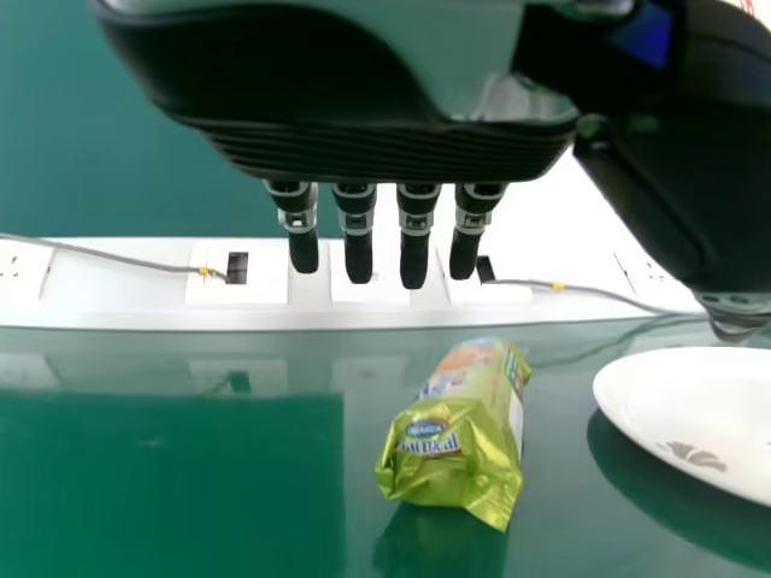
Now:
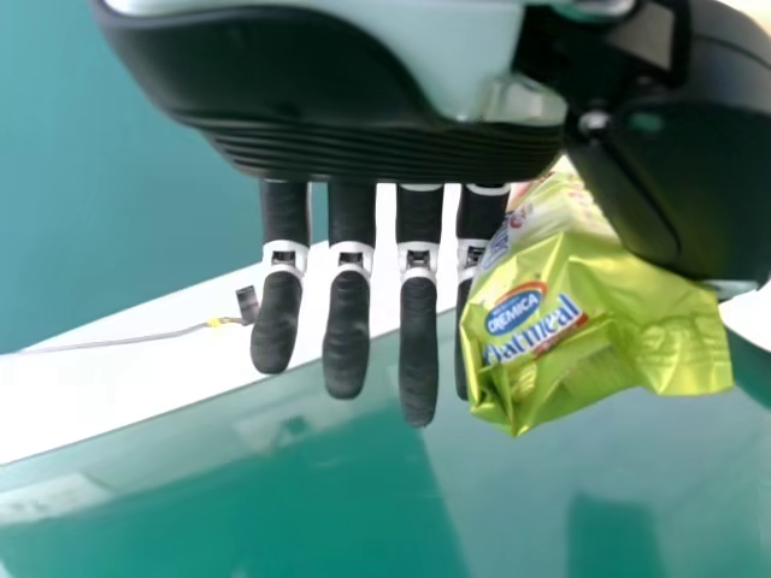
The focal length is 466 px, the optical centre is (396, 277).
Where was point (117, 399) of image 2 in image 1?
[100, 306]
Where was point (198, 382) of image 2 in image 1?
[173, 316]
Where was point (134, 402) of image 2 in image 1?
[113, 314]
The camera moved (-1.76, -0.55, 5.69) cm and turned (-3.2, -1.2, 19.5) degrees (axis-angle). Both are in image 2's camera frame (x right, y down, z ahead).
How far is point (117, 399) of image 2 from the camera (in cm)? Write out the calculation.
Match in image 1: (100, 306)
Lens distortion: too large to triangulate
Estimated depth ≈ 33.8 cm
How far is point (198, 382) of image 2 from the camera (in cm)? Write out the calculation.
Match in image 1: (173, 316)
Lens distortion: too large to triangulate
Estimated depth ≈ 34.9 cm
